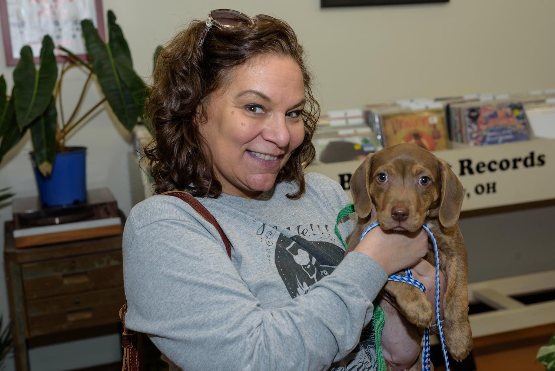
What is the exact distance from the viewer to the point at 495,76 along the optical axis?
13.0 ft

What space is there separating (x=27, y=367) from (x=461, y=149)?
269 centimetres

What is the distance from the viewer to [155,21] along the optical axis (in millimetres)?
3258

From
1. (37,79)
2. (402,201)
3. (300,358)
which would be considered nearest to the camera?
(300,358)

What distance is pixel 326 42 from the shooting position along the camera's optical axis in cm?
355

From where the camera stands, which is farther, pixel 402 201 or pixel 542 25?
pixel 542 25

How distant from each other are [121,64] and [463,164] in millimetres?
1984

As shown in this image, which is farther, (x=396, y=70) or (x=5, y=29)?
(x=396, y=70)

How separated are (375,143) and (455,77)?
1230mm

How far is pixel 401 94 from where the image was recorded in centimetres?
380

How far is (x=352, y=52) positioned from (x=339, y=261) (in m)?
2.48

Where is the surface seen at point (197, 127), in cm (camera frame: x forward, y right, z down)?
(145, -23, -16)

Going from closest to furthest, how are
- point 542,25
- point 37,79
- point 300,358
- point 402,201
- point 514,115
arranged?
point 300,358, point 402,201, point 37,79, point 514,115, point 542,25

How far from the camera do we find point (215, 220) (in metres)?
1.30

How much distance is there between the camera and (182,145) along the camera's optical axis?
145 cm

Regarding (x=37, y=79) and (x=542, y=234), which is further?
(x=542, y=234)

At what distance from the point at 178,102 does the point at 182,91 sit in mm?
32

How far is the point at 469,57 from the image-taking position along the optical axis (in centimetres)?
388

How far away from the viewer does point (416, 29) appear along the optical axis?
3.73m

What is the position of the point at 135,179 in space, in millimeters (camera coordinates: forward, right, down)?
(3035, -832, -38)

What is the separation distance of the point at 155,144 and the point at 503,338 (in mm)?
3114

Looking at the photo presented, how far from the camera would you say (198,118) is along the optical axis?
1440 millimetres

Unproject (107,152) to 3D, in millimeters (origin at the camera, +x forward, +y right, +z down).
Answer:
(3357, -1105, -213)
